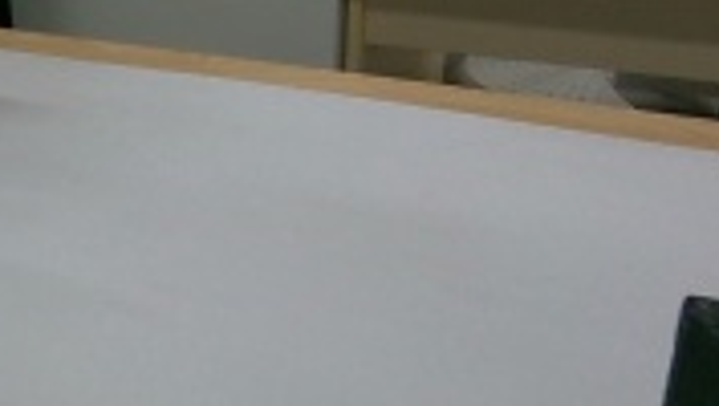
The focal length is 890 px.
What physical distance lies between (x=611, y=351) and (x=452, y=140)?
0.16 meters

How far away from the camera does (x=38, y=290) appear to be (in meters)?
0.29

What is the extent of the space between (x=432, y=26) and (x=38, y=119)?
118.1cm

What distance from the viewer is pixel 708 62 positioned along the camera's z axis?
4.735ft

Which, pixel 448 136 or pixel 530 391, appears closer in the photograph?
pixel 530 391

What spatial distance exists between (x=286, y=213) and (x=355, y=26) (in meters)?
1.27

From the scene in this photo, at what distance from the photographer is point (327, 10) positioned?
1563 mm

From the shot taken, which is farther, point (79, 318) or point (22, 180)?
point (22, 180)

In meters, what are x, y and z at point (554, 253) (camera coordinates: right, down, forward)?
(0.065, 0.018, 0.327)

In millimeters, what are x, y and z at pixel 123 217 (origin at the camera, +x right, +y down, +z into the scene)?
(-92, 5, 338)

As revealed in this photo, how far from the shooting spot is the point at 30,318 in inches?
10.70

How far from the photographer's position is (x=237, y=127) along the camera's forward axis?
423mm

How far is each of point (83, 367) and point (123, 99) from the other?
0.23m

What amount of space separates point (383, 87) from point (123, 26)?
1291 mm

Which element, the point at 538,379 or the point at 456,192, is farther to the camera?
the point at 456,192

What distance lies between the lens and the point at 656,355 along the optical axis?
27.7cm

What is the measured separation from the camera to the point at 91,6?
1.72 metres

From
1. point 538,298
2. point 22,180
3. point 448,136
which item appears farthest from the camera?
point 448,136

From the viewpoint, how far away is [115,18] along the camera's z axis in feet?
5.60

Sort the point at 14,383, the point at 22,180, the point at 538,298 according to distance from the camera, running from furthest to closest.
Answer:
the point at 22,180 > the point at 538,298 > the point at 14,383

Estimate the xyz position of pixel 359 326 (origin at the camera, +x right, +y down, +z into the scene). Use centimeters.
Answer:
(-0.1, 3.9, 28.1)

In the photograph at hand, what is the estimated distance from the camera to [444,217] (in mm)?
349

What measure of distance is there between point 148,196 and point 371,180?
9.2 cm
